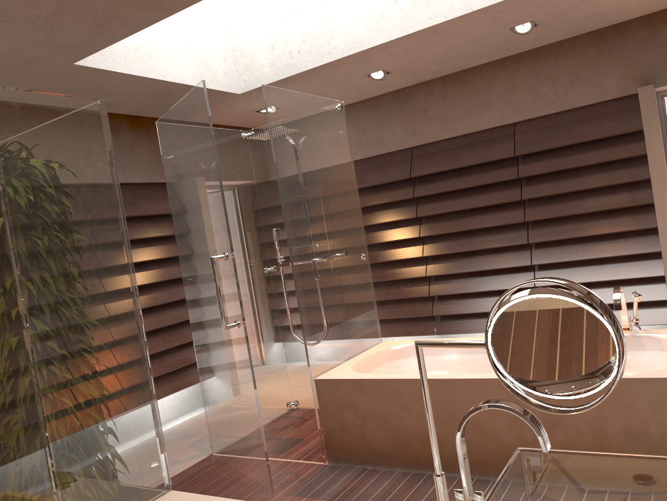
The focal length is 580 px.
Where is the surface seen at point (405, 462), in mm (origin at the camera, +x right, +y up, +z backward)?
(381, -1119, -3058)

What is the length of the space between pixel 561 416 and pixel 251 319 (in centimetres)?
235

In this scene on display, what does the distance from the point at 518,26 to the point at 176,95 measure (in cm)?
250

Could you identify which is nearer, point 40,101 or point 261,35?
point 40,101

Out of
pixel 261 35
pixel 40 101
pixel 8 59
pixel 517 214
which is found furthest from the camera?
pixel 517 214

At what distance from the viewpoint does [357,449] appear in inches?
126

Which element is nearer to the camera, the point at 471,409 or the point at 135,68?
the point at 471,409

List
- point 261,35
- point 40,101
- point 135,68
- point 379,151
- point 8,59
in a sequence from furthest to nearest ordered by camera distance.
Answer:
point 379,151 > point 261,35 > point 135,68 > point 8,59 > point 40,101

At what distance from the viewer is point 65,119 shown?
5.29ft

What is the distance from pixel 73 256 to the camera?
5.19ft

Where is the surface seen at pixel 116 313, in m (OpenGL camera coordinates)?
(-0.63, -0.18, -1.68)

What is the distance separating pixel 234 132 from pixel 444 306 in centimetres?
254

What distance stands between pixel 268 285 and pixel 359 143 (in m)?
2.02

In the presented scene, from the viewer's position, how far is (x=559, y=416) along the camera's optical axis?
2615mm

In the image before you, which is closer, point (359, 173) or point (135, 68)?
point (135, 68)

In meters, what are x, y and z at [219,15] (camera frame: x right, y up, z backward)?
(-0.87, 1.80, -4.44)

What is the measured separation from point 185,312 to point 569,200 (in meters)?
3.43

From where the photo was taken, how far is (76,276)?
62.3 inches

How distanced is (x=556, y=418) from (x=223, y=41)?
3.52 metres

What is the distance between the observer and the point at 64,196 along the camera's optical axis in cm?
158

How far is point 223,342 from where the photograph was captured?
3319 mm

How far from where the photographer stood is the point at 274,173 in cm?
440

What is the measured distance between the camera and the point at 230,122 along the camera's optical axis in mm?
5494
